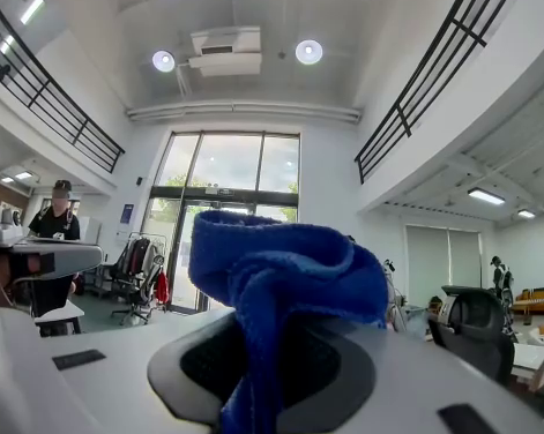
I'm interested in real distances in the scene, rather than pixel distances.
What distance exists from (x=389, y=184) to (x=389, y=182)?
0.77 inches

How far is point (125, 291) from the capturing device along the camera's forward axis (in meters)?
2.23

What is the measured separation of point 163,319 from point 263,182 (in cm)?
339.1

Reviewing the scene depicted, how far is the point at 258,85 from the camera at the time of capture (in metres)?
3.96

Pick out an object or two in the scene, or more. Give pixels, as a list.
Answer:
- cloth (283, 264)

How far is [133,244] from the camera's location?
2968 millimetres

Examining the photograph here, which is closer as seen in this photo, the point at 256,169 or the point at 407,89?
the point at 407,89

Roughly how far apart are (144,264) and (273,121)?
4177mm

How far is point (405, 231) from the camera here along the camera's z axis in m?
3.33

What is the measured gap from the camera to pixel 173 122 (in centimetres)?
407.2

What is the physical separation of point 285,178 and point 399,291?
3.43 metres

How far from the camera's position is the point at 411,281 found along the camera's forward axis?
305.4cm

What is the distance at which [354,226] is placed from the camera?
3.31 meters

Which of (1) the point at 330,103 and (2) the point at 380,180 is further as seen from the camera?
(1) the point at 330,103

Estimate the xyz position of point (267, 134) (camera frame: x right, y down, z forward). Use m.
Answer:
(-0.114, -2.104, 4.222)

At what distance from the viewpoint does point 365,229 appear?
10.831 ft

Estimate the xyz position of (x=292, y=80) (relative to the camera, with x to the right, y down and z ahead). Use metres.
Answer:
(0.523, -3.416, 3.721)

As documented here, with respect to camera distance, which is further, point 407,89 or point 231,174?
point 231,174
